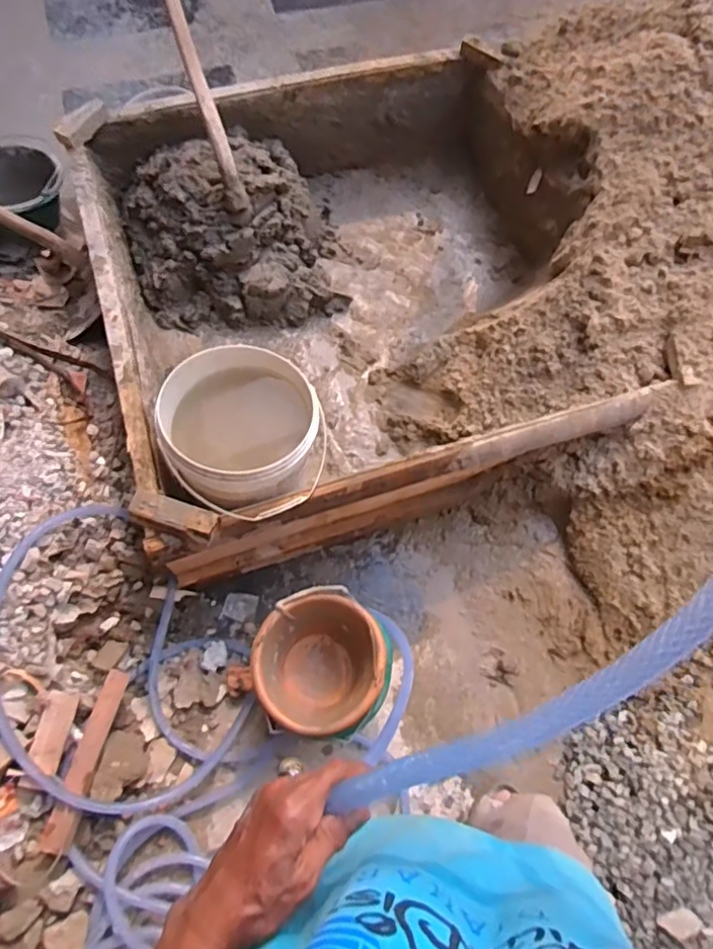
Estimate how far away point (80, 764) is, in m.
1.109
